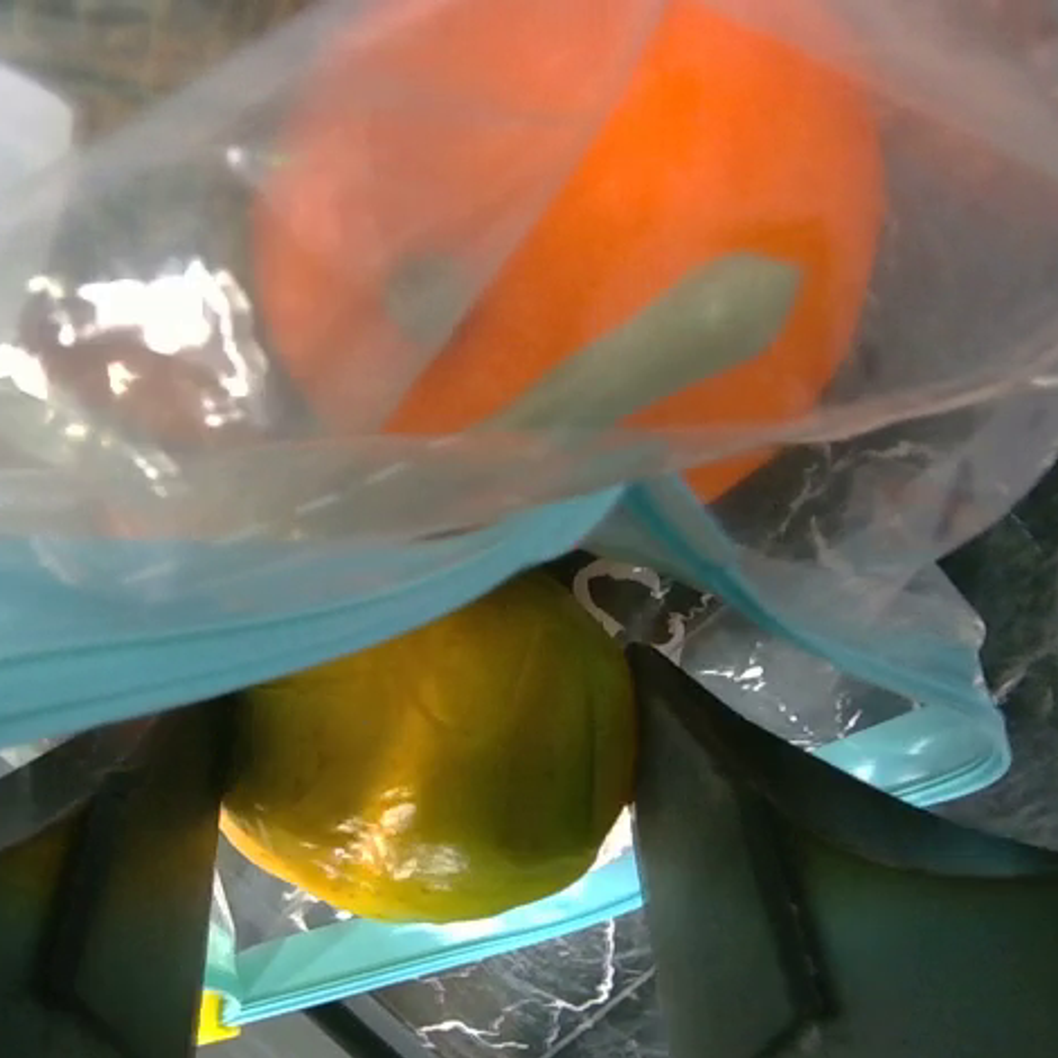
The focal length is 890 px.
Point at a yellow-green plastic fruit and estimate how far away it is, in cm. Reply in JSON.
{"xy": [442, 775], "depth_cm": 10.9}
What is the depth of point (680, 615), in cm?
15.8
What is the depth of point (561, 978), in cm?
22.2
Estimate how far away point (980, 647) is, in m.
0.132
